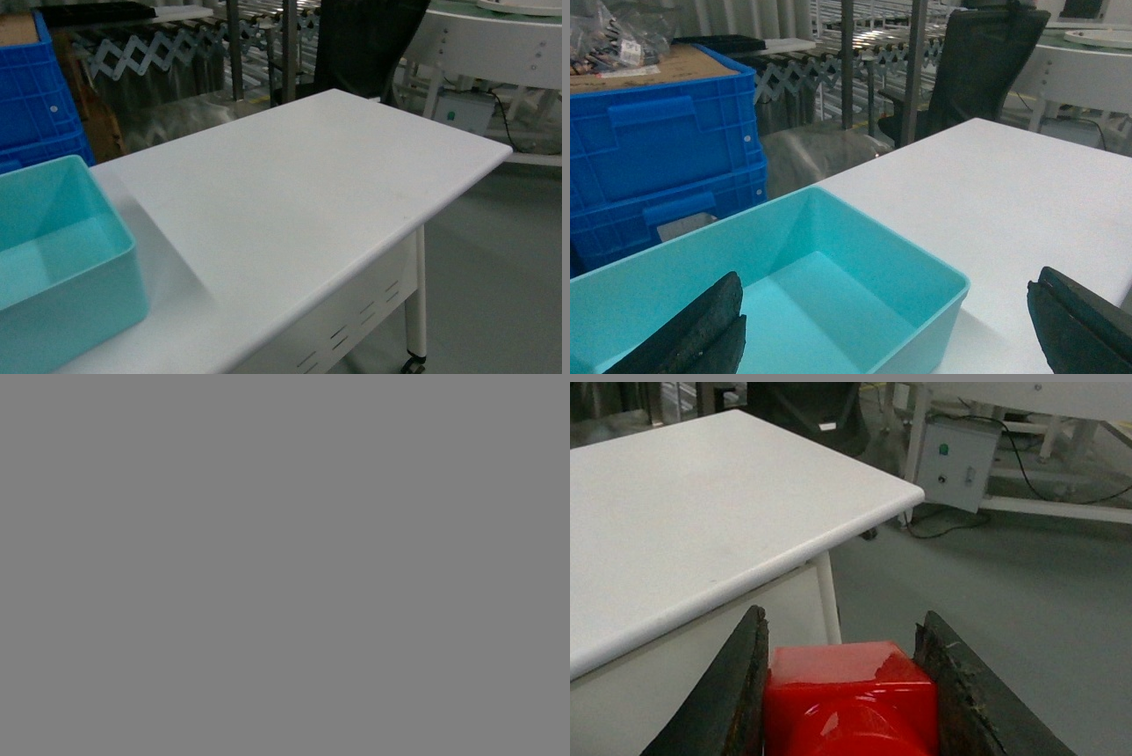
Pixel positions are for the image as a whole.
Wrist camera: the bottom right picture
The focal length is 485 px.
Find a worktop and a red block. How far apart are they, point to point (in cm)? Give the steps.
Worktop: at (616, 522), depth ~ 63.5 cm
Red block: at (848, 703), depth ~ 8.0 cm
Offset in the image plane ~ 24.1 cm
Depth offset = 63.5 - 8.0 = 55.5 cm
Total distance = sqrt(offset in the image plane**2 + depth offset**2) = sqrt(24.1**2 + 55.5**2) = 60.5 cm
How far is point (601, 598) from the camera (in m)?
0.50
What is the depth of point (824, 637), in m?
0.87
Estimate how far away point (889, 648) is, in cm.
9.9
